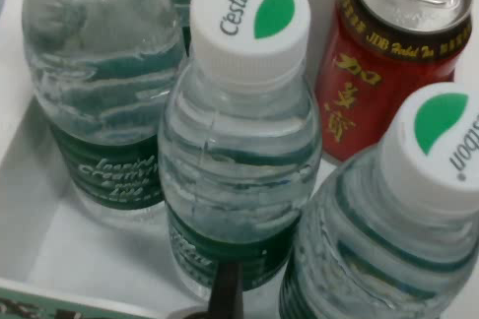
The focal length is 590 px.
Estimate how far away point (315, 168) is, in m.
0.215
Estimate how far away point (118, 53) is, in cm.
20.4
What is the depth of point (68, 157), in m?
0.256
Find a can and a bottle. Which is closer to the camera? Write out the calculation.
Can: pixel (400, 31), depth ≈ 25.9 cm
Bottle: pixel (387, 240), depth ≈ 17.0 cm
Compare the depths: 17.0 < 25.9
Closer: bottle
